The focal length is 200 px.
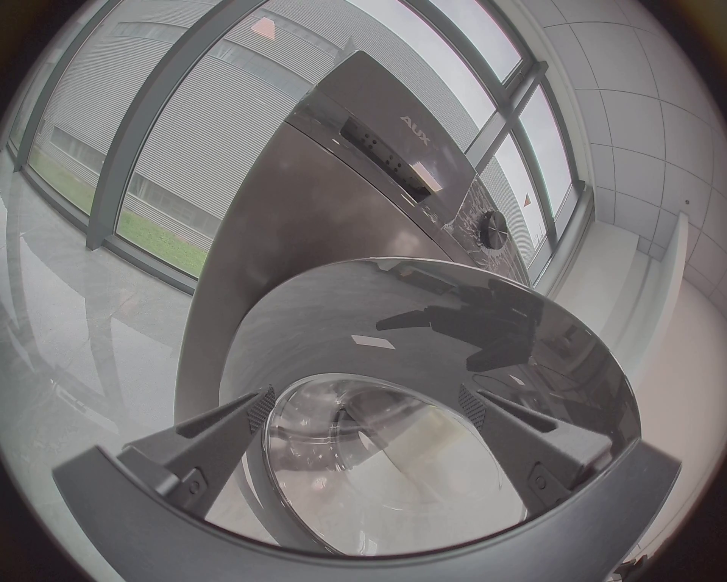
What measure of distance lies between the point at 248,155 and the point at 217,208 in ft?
0.904

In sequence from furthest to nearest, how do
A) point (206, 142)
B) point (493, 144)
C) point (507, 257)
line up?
point (493, 144) > point (206, 142) > point (507, 257)

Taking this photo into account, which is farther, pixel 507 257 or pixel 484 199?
pixel 507 257

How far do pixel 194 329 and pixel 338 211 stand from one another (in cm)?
22.7

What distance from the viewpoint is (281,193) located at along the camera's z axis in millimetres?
173

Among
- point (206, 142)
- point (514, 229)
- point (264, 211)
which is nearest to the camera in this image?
point (264, 211)

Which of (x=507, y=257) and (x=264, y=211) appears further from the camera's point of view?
(x=507, y=257)

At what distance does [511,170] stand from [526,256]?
0.925 meters

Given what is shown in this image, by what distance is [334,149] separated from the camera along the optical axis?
167mm

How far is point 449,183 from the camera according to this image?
0.210m

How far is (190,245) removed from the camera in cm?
74.3

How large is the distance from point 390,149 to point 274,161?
4.53 inches

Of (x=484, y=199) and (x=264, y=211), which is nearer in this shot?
(x=264, y=211)

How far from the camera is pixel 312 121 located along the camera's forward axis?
0.148 metres

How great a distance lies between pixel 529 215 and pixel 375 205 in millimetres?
1953

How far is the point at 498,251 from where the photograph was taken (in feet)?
0.940

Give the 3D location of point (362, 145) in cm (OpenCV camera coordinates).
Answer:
(0.0, -14.6, 17.1)

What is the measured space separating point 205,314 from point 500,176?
1.639 m

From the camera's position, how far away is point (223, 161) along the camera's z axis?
647 mm

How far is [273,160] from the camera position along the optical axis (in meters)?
0.156

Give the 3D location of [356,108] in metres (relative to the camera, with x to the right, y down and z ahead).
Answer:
(-0.006, -0.174, 0.146)

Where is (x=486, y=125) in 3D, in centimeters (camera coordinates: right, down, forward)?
(78.3, -104.8, 88.2)

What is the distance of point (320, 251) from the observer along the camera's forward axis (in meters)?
0.212
